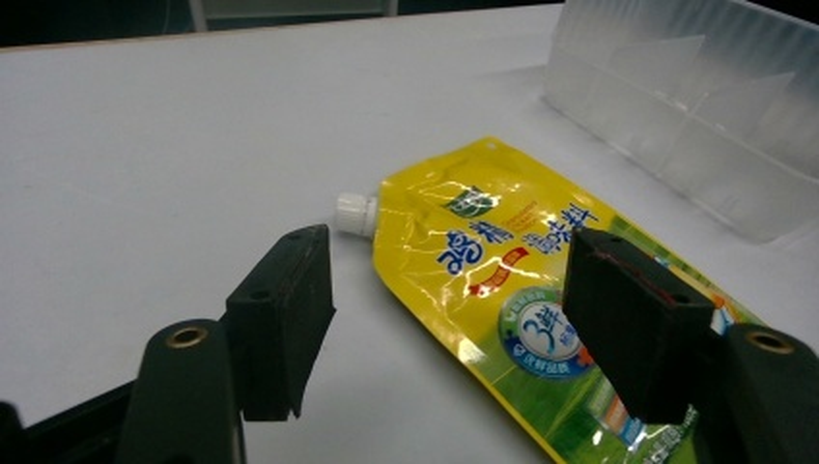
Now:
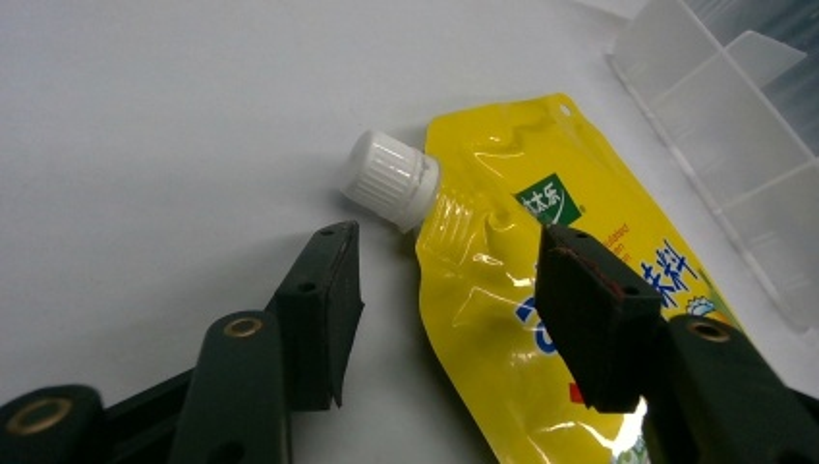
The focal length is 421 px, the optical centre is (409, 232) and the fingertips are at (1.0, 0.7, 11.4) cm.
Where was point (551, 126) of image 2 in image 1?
[476, 159]
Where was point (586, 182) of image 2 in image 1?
[501, 185]
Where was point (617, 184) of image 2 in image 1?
[525, 180]
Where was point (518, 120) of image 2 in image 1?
[450, 162]
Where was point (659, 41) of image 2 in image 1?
[565, 75]
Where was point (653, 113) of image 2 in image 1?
[586, 123]
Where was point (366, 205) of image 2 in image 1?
[342, 232]
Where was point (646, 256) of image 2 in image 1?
[552, 216]
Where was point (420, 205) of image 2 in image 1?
[368, 223]
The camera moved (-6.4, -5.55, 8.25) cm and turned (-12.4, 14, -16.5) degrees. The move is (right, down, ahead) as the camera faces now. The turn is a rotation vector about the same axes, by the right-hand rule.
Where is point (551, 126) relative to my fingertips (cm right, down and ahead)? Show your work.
Same point in image 1: (476, 159)
Lens distortion: small
Corrected for the turn = (476, 159) rotated by (12.4, -14, 16.5) degrees = (407, 71)
Shift in x = 407 - 551 = -144 px
Pixels from centre = 407 - 409 = -2 px
Depth = (focal length × move right - pixels from centre × move ahead) / shift = (421 × (-6.4) - (-2) × 8.25) / (-144) = (-2694.4 - (-16.5)) / (-144) = -2677.9 / (-144) = 18.6 cm
Right of the camera = (x - centre x) × depth / focal length = (551 - 409) × 18.6 / 421 = 6.3 cm
Down from the camera = (y - centre y) × depth / focal length = (126 - 232) × 18.6 / 421 = -4.7 cm
From the fingertips = (right, down, depth) - fingertips = (6.3, -4.7, 18.6) - (1.0, 0.7, 11.4) = (5.3, -5.4, 7.2) cm
Between the fingers? no
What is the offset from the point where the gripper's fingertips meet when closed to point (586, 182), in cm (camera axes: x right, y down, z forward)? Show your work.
Same point in image 1: (501, 185)
Lens distortion: small
Corrected for the turn = (501, 185) rotated by (12.4, -14, 16.5) degrees = (422, 107)
Shift in x = 422 - 586 = -164 px
Pixels from centre = 422 - 409 = 13 px
Depth = (focal length × move right - pixels from centre × move ahead) / shift = (421 × (-6.4) - 13 × 8.25) / (-164) = (-2694.4 - 107.25) / (-164) = -2801.65 / (-164) = 17.1 cm
Right of the camera = (x - centre x) × depth / focal length = (586 - 409) × 17.1 / 421 = 7.2 cm
Down from the camera = (y - centre y) × depth / focal length = (182 - 232) × 17.1 / 421 = -2.0 cm
From the fingertips = (right, down, depth) - fingertips = (7.2, -2.0, 17.1) - (1.0, 0.7, 11.4) = (6.2, -2.7, 5.7) cm
Between the fingers? no
